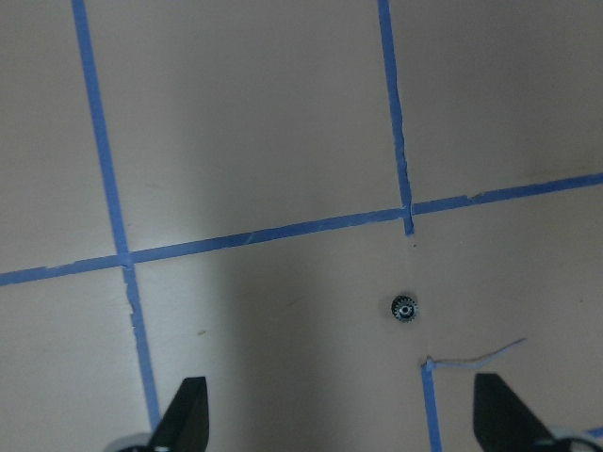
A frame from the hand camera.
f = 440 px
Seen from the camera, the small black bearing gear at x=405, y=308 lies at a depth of 38.6 centimetres.
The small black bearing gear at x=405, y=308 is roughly 2.4 centimetres across.
